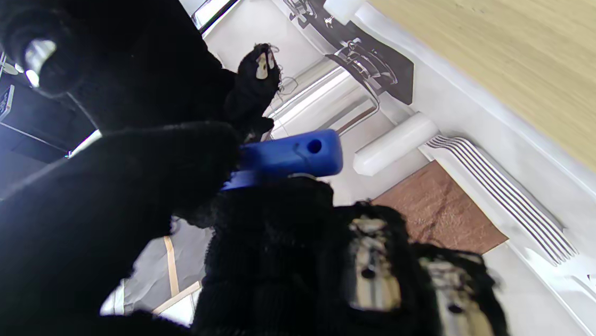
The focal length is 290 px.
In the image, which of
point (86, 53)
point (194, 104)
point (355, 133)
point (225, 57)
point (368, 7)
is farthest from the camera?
point (225, 57)

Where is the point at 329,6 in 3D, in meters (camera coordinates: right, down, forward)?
(0.015, -0.079, 0.144)

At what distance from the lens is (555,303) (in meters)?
0.405

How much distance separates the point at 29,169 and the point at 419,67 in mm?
4105

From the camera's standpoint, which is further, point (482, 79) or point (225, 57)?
point (225, 57)

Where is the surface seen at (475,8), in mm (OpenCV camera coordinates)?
(236, -211, 392)

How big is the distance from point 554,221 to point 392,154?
258 millimetres

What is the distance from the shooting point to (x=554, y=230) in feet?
1.411

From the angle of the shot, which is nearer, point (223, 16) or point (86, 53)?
point (86, 53)

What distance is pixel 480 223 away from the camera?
18.52 inches

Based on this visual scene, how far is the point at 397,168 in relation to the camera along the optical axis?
1.832ft

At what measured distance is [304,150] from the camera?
84 millimetres

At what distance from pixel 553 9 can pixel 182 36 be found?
35.4cm

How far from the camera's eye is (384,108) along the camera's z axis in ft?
2.036

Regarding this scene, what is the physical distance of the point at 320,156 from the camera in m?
0.084

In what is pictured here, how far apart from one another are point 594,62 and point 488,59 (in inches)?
6.43

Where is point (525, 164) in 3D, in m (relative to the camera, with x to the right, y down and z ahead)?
(0.361, -0.006, 0.470)

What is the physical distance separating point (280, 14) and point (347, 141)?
1.828 ft

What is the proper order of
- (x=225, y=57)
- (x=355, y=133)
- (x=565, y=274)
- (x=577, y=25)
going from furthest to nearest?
(x=225, y=57) > (x=355, y=133) > (x=565, y=274) > (x=577, y=25)

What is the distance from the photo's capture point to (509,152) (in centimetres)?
48.5

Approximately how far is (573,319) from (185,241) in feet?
2.387

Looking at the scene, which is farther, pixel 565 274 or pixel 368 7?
pixel 368 7

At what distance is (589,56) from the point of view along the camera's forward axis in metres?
0.292
